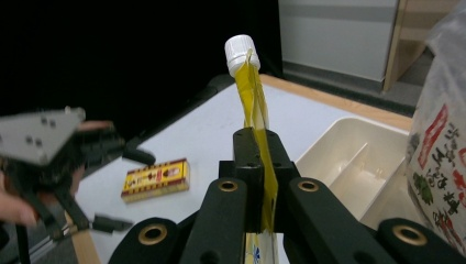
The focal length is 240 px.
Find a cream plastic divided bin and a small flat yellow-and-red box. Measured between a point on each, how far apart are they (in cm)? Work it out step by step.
Cream plastic divided bin: at (352, 165), depth: about 32.4 cm
Small flat yellow-and-red box: at (156, 177), depth: about 43.3 cm
Offset across the image: about 30.3 cm
Depth offset = 43.3 - 32.4 = 10.9 cm
Distance = sqrt(offset across the image^2 + depth offset^2) = sqrt(30.3^2 + 10.9^2) = 32.2 cm
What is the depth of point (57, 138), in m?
0.225
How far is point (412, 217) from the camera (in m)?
0.301
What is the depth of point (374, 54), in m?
1.337
